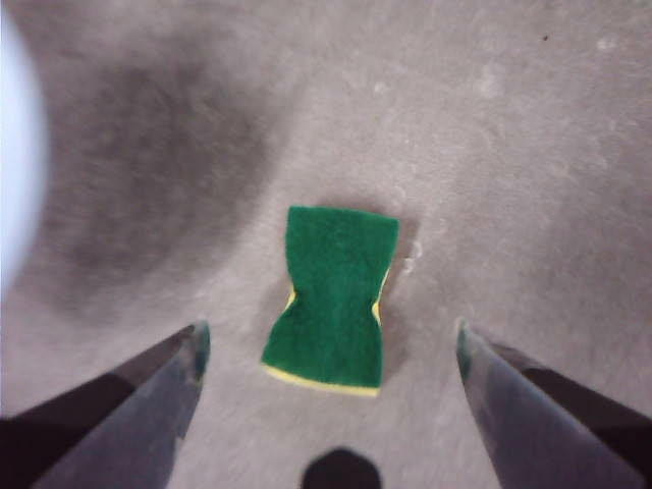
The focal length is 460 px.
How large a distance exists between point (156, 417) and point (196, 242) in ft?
0.71

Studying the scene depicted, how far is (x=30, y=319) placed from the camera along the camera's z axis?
30.0 centimetres

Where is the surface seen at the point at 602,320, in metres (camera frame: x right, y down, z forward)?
(0.159, 0.046, 0.274)

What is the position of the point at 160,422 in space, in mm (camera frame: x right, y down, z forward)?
(-38, 39, 100)

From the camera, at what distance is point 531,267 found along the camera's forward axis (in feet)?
0.94

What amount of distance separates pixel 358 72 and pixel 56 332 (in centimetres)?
26.9

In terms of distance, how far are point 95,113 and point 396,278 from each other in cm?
24.6

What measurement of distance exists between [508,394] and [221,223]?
240 mm

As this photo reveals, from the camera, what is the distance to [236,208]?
0.31 metres

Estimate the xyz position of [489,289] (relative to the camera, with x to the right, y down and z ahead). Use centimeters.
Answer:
(9.6, 2.9, 28.5)

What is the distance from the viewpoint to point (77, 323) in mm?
297

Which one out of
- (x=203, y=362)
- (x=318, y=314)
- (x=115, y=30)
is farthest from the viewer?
(x=115, y=30)

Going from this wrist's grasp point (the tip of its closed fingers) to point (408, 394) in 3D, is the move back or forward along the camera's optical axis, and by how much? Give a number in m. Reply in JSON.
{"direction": "forward", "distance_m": 0.140}

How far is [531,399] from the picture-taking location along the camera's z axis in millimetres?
94

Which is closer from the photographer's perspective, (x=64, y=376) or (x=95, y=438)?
(x=95, y=438)

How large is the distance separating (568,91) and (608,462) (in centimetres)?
30.2

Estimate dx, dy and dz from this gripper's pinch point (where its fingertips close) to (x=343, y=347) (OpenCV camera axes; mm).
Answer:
(5, 31, 117)

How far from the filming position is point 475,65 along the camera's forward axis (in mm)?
326

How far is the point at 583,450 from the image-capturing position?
0.259ft

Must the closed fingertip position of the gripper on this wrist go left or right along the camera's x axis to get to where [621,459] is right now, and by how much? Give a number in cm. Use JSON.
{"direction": "right", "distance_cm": 4.4}

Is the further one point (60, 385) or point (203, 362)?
point (60, 385)

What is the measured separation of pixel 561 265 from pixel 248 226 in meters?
0.20

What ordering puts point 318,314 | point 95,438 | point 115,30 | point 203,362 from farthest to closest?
point 115,30 > point 318,314 > point 203,362 > point 95,438

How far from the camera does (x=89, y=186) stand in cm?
32.0

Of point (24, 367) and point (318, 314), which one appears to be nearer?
point (318, 314)

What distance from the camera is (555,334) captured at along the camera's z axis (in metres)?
0.28

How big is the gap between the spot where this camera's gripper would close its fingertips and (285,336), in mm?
129
